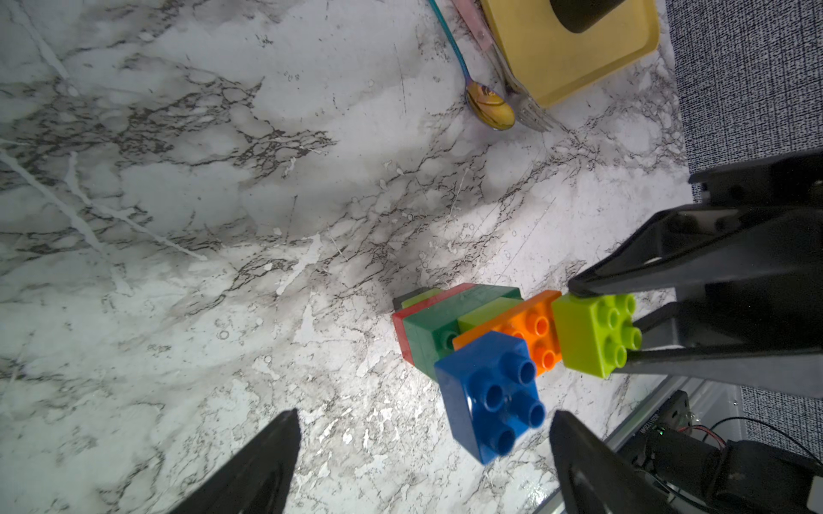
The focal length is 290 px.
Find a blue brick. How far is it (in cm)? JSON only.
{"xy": [487, 373], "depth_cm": 9.2}
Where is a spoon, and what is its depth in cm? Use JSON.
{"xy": [495, 113], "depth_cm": 25.7}
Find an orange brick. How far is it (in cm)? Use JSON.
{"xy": [527, 322], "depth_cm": 12.7}
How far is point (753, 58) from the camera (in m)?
0.405
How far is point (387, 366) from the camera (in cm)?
22.9
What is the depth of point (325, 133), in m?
0.207
